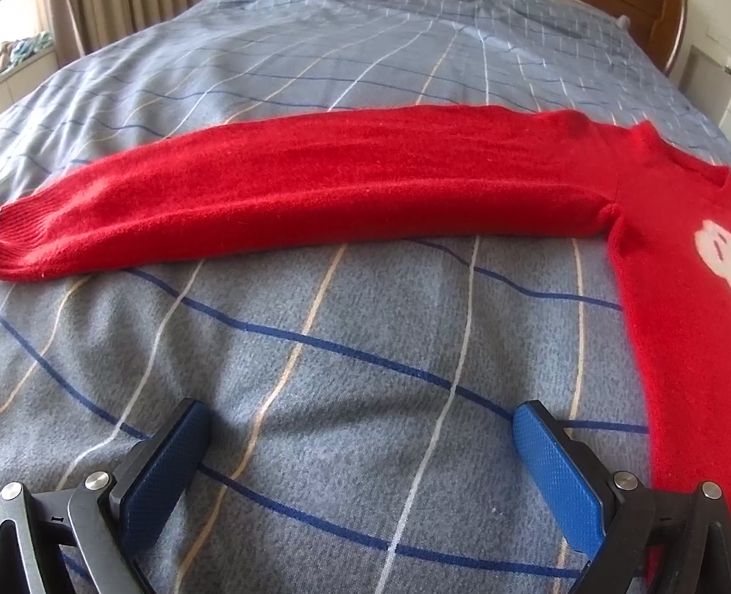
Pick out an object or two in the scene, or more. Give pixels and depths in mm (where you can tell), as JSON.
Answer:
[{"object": "red sweater", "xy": [714, 287]}, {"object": "bed", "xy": [308, 322], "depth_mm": 105}]

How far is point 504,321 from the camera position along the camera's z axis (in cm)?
11.2

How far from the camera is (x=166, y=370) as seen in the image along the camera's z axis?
0.093 m

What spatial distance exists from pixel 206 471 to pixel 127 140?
207 millimetres

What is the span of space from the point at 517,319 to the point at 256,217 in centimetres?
9.4

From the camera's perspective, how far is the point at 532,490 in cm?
7.8

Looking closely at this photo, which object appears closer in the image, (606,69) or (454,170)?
(454,170)

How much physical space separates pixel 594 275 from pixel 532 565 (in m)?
0.114

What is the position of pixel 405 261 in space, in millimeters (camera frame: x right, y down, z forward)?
(14, -12, 123)

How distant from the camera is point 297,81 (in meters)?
0.227

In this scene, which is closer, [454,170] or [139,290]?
[139,290]

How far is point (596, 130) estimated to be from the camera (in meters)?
0.230

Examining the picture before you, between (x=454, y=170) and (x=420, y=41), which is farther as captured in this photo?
(x=420, y=41)

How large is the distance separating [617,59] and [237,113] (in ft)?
3.711

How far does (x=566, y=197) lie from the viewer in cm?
13.8

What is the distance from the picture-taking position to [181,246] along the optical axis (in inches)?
4.49

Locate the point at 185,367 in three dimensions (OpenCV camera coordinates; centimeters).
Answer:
(-5.2, 2.1, 9.4)

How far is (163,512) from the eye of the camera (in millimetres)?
63
